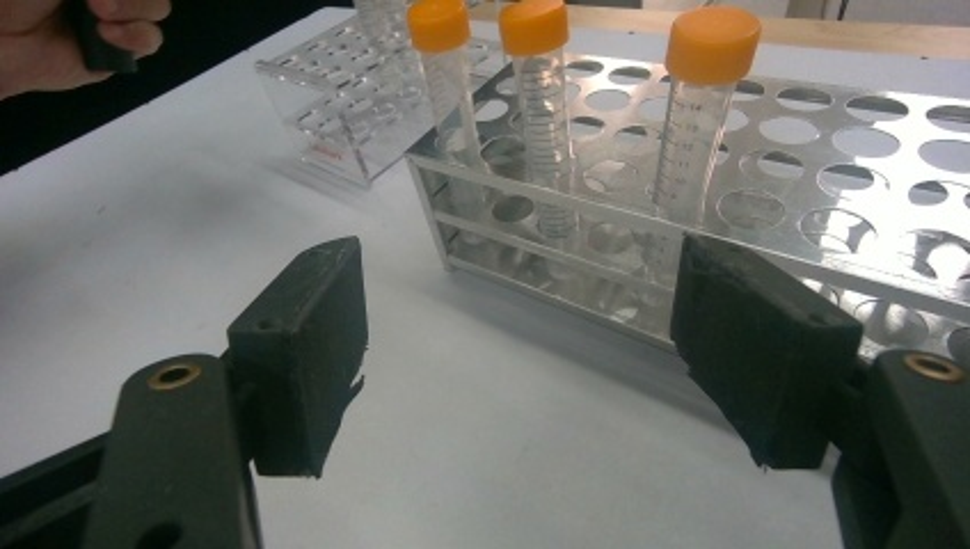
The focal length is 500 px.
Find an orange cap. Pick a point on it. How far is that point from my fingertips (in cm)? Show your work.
Where the fingertips would meet: pixel (523, 303), depth ≈ 11.2 cm
Orange cap: pixel (714, 30), depth ≈ 11.9 cm
Forward = object depth - fingertip depth = 11.9 - 11.2 = 0.7 cm
Right of the fingertips ≈ 4.7 cm
Down from the fingertips ≈ -6.5 cm
Total distance = √(forward² + right² + down²) = √(0.7² + 4.7² + (-6.5)²) = 8.1 cm
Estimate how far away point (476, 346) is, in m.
0.23
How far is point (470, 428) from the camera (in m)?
0.20
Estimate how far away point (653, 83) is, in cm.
21.3
